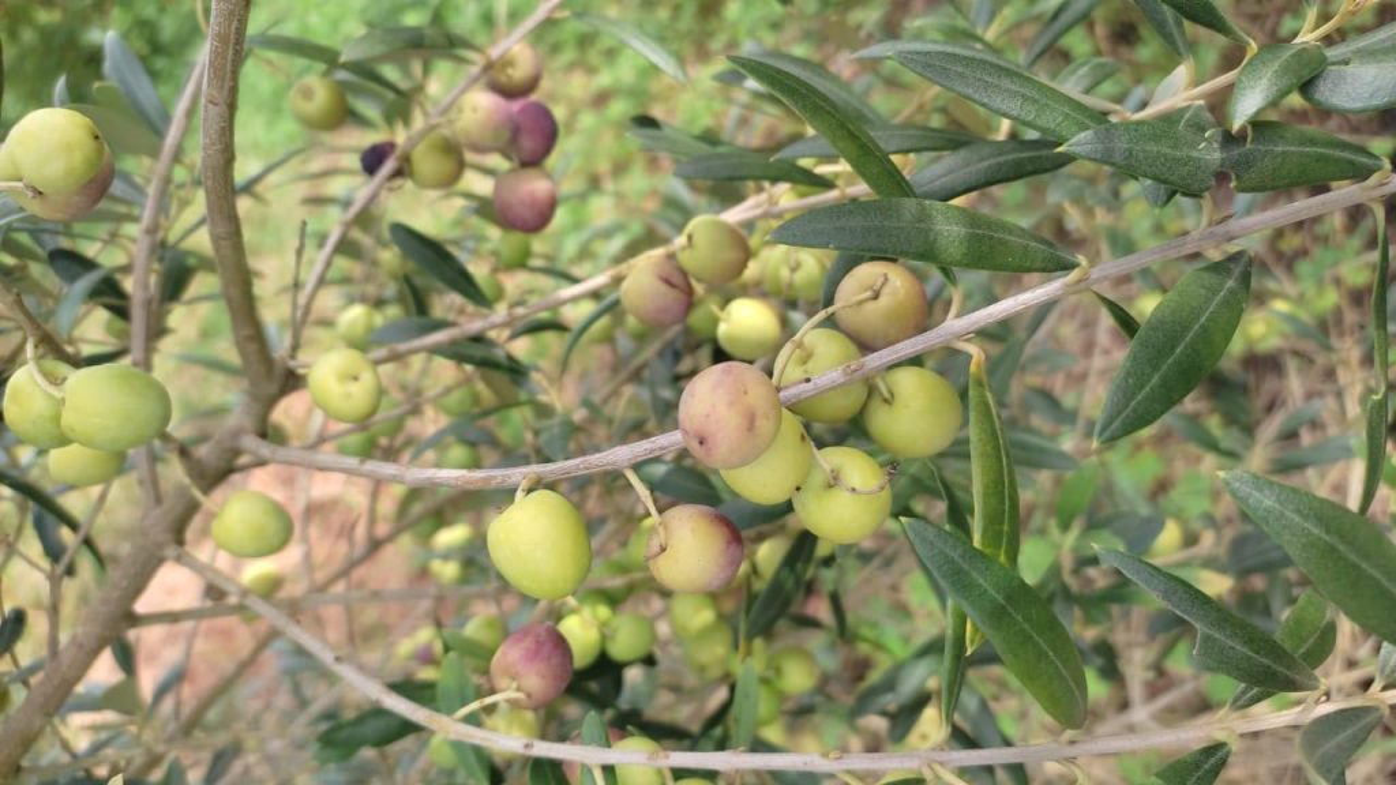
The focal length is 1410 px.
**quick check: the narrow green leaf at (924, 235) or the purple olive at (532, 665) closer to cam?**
the narrow green leaf

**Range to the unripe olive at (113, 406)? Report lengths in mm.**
245 millimeters

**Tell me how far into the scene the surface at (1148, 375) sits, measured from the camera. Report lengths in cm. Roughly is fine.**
22 centimeters

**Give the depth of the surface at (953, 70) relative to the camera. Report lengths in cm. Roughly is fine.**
24 centimeters

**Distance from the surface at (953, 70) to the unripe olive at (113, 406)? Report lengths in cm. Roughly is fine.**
16 centimeters

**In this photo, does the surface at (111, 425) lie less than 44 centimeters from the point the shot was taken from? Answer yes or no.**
yes

